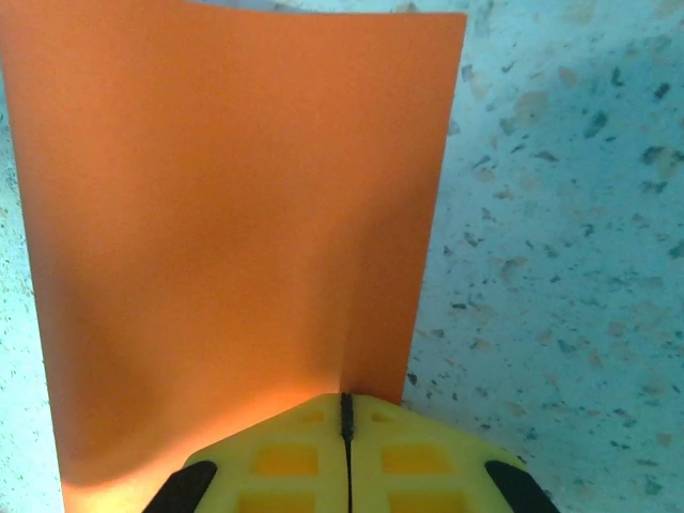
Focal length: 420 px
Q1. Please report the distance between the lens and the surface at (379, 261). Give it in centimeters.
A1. 7.9 cm

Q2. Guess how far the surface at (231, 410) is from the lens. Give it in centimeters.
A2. 11.3 cm

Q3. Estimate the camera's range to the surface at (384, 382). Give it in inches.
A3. 3.4 in

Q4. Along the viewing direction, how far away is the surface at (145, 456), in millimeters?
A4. 144 mm

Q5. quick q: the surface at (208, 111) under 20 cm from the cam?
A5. Yes

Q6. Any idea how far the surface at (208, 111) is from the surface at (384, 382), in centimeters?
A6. 6.8 cm

